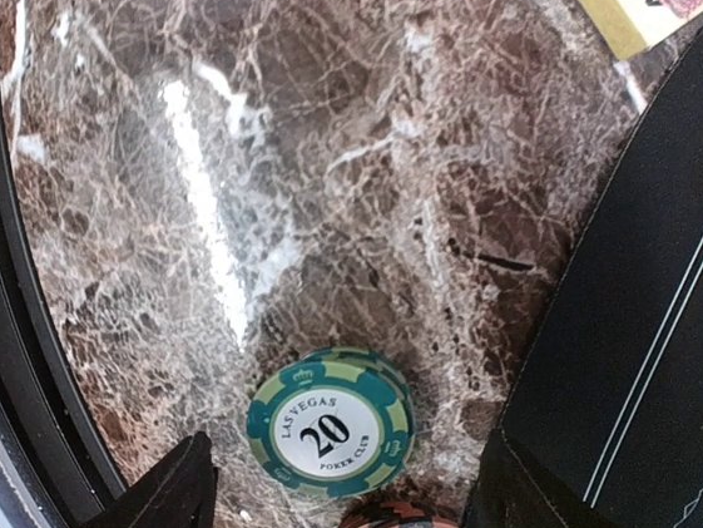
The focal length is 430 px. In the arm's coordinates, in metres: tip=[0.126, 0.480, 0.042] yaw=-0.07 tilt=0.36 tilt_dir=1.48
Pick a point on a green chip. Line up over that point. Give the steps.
Green chip: at (328, 435)
Spot straight below the gripper: (348, 458)
Gap right in the picture: about -0.004 m
Gap up in the picture: about 0.007 m
Picture right, in the arm's axes = (cos(yaw), sin(yaw)) = (cos(-0.07), sin(-0.07)) = (0.998, -0.070)
Picture up, in the arm's axes = (-sin(yaw), cos(yaw)) = (0.070, 0.998)
Move = gap right * picture right + gap up * picture up = -0.004 * (0.998, -0.070) + 0.007 * (0.070, 0.998) = (-0.004, 0.007) m
Goal = tip + move = (0.126, 0.480) + (-0.004, 0.007) = (0.122, 0.487) m
Length of the move = sqrt((-0.004)^2 + 0.007^2) = 0.008 m
Already lined up (within 0.02 m)? 0.008 < 0.02, so yes
